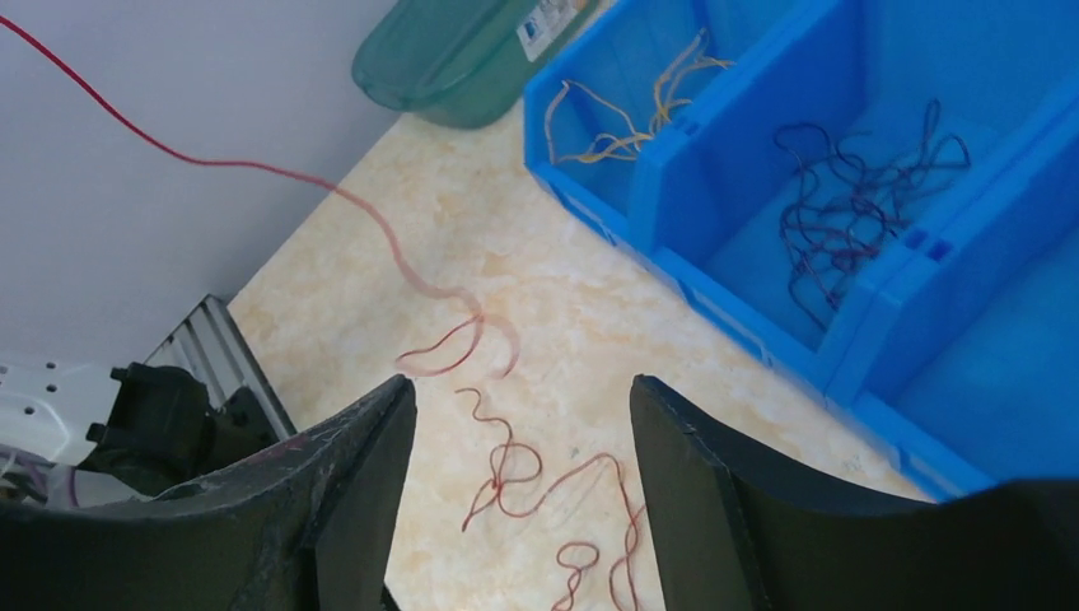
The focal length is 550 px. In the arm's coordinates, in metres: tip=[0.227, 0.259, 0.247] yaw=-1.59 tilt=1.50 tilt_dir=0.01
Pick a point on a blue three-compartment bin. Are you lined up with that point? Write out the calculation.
Blue three-compartment bin: at (930, 357)
Going straight down, the gripper lands at: (701, 554)
Offset right in the picture ≈ 0.147 m
Offset up in the picture ≈ 0.085 m
Picture right, in the arm's axes = (cos(yaw), sin(yaw)) = (cos(-1.59), sin(-1.59)) = (-0.019, -1.000)
Picture up, in the arm's axes = (-sin(yaw), cos(yaw)) = (1.000, -0.019)
Move = offset right × picture right + offset up × picture up = 0.147 × (-0.019, -1.000) + 0.085 × (1.000, -0.019) = (0.082, -0.149) m
Goal = tip + move = (0.227, 0.259) + (0.082, -0.149) = (0.309, 0.110) m
Length of the move = √(0.082² + (-0.149)²) = 0.170 m
Lined up (within 0.02 m)? 0.170 ≥ 0.02, so no
